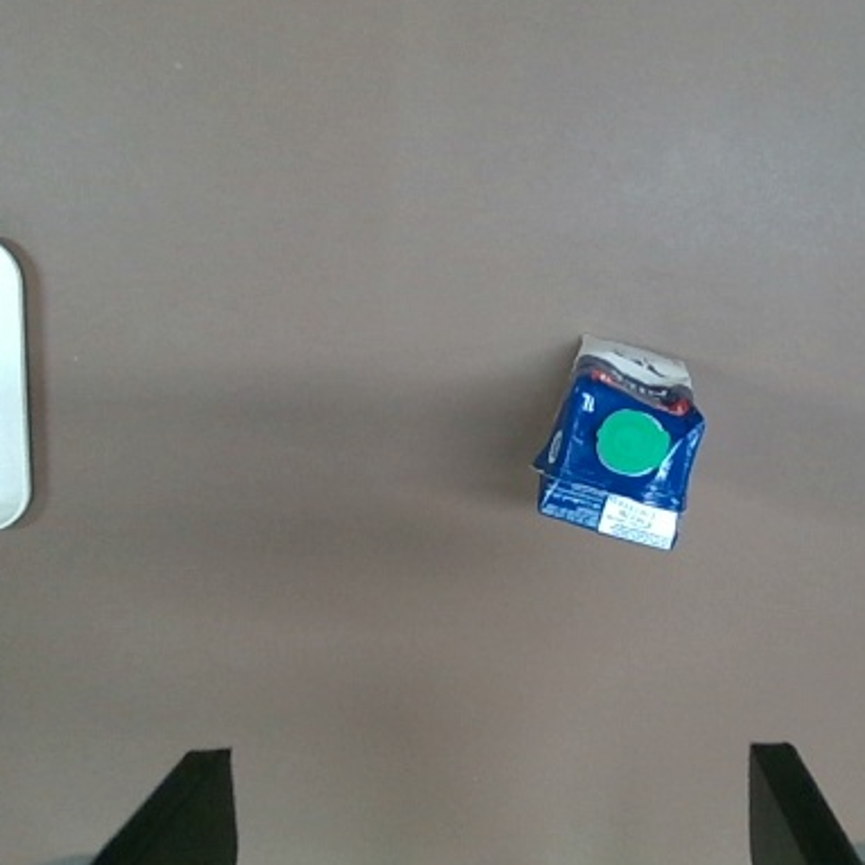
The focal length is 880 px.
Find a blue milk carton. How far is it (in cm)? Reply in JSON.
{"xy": [617, 461], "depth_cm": 43.3}
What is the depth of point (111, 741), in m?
0.699
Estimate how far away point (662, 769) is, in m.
0.687
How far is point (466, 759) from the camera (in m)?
0.691
